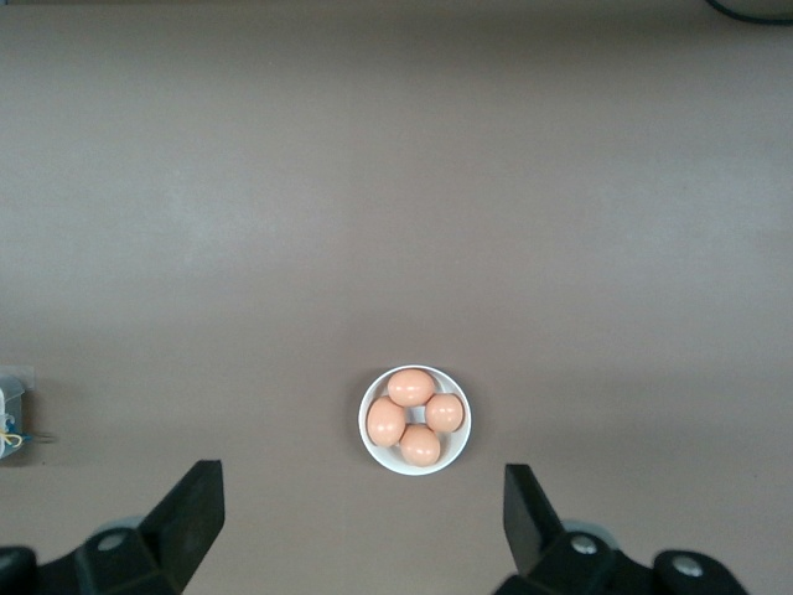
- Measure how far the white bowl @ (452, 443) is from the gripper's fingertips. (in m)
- 0.372 metres.
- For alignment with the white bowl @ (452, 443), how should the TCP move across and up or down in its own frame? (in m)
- 0.071 metres to the right, then 0.135 metres down.
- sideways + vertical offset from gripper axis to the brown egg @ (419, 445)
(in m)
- 0.035 metres to the right, then 0.131 metres down.
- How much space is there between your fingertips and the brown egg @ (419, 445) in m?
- 0.350 metres.
